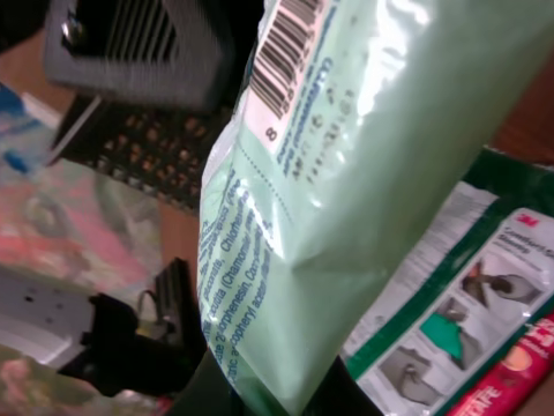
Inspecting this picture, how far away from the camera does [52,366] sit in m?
0.356

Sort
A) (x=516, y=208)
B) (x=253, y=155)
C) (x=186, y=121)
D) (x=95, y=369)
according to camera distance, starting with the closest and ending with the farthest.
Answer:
(x=253, y=155)
(x=516, y=208)
(x=95, y=369)
(x=186, y=121)

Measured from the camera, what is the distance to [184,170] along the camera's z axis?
18.81 inches

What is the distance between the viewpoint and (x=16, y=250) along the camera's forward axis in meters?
0.960

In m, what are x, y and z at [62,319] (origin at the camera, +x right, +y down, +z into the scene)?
(-0.211, 0.110, 0.359)

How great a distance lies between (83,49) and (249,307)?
0.305ft

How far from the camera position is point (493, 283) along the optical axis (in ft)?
0.959

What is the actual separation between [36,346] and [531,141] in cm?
50.1

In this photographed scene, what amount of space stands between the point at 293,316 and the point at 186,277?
573mm

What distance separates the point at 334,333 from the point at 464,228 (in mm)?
314

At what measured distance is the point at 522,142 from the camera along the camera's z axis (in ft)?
1.171

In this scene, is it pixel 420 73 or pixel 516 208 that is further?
pixel 516 208

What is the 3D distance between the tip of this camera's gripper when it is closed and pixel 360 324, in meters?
0.284

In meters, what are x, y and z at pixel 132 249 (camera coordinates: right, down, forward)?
(-0.415, 0.117, 1.056)

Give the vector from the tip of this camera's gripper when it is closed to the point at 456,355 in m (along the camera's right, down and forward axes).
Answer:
(0.138, 0.076, 0.189)

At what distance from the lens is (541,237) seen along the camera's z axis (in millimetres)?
289

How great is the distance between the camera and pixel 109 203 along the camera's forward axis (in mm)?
965

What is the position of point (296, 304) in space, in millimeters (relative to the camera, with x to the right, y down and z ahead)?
(3, 16, 61)

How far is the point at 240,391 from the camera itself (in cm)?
6.8

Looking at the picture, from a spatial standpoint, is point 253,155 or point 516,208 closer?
point 253,155

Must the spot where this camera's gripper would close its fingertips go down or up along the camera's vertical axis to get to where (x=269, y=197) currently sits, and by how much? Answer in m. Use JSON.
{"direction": "up", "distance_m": 0.036}

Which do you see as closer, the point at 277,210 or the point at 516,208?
the point at 277,210

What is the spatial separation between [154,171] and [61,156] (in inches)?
4.12

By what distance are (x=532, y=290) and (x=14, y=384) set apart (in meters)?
1.573

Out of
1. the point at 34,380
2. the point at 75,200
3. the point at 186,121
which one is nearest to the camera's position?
the point at 186,121

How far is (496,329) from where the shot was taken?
278mm

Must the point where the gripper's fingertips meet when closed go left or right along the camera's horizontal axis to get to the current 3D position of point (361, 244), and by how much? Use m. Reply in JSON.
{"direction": "right", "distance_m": 0.017}
